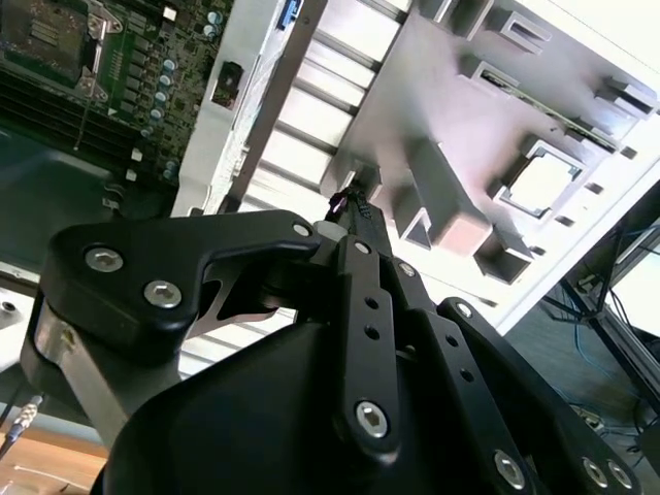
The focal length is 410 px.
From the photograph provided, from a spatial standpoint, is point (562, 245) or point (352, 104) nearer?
point (352, 104)

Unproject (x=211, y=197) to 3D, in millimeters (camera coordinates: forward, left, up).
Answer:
(231, 66, 26)

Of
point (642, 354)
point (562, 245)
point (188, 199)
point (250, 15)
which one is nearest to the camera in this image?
point (250, 15)

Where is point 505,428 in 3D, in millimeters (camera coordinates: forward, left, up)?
(76, -33, -35)

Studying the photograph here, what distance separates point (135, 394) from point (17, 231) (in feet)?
0.836

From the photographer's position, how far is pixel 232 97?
0.181m

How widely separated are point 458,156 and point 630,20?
0.157m

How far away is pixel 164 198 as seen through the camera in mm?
365

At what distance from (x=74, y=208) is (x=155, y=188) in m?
0.074

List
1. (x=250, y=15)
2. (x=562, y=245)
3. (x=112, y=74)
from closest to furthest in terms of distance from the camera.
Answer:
(x=250, y=15)
(x=112, y=74)
(x=562, y=245)

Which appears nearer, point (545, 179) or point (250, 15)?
point (250, 15)

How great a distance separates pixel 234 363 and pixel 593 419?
90.53 inches

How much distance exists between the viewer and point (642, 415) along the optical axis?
1860 mm

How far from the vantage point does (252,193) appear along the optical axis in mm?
393

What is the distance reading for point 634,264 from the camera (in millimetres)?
1284

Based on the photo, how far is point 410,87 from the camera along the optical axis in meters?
0.333

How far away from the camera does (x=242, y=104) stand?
0.188m

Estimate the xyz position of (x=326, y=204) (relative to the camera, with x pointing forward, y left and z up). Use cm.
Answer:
(39.8, 0.2, 3.8)

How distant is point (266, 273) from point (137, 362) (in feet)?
0.141

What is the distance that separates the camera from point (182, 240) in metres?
0.090

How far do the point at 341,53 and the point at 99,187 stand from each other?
0.757ft

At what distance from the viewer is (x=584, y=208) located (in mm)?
398

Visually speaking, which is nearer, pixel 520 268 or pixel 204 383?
pixel 204 383
